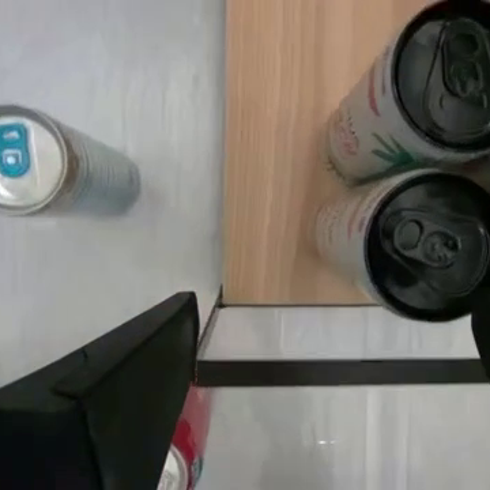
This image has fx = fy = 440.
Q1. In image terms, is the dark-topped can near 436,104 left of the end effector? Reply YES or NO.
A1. NO

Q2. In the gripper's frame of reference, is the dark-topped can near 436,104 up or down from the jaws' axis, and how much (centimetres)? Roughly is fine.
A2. You'd move 5 centimetres up.

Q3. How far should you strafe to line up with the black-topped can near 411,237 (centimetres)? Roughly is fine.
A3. Something like 3 centimetres right.

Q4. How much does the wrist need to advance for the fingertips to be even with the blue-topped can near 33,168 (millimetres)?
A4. 109 millimetres more.

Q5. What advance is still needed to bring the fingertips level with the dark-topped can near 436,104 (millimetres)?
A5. Roughly 68 millimetres ahead of the tips.

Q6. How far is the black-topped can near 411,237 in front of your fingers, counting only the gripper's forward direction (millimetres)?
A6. That'd be 53 millimetres.

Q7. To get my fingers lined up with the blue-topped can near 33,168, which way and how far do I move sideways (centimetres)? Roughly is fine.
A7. 13 centimetres left, approximately.

